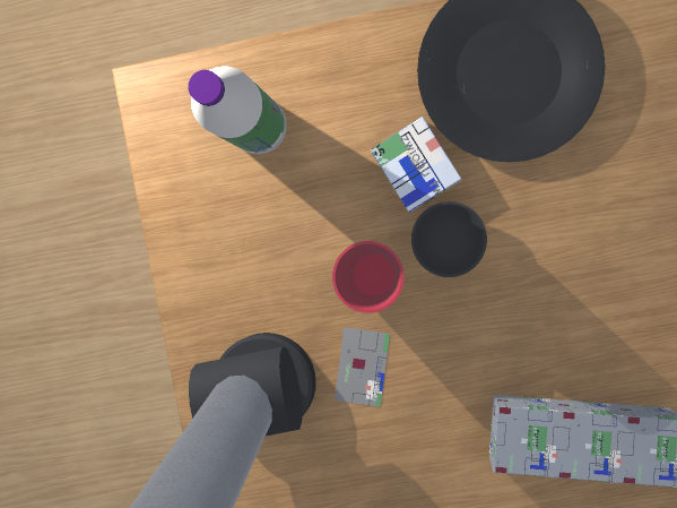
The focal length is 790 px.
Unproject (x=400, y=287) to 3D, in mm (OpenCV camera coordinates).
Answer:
(66, 36, 826)

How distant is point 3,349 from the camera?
5.726ft

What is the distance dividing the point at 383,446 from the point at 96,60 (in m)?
1.177

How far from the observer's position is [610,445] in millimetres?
808

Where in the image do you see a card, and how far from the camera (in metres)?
(362, 367), 0.909 metres

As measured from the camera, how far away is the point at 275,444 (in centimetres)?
92.3

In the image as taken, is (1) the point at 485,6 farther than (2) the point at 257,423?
Yes

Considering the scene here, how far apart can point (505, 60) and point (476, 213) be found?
0.583 feet

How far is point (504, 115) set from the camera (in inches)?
34.89

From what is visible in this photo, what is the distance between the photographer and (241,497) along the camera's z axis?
3.045 feet

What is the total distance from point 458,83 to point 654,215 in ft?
0.873

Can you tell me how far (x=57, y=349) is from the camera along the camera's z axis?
5.677 feet

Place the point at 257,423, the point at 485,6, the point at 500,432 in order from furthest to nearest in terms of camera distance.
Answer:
the point at 485,6 > the point at 500,432 > the point at 257,423

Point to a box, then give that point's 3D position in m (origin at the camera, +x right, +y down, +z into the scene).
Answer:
[416,164], at (0.087, -0.099, 0.874)

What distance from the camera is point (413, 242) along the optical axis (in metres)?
0.874

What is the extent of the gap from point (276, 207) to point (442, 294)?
0.218 metres

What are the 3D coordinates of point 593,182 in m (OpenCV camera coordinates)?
(0.288, -0.080, 0.878)

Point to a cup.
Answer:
(367, 276)

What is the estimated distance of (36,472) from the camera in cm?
173.6

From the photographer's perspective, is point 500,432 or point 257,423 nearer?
point 257,423
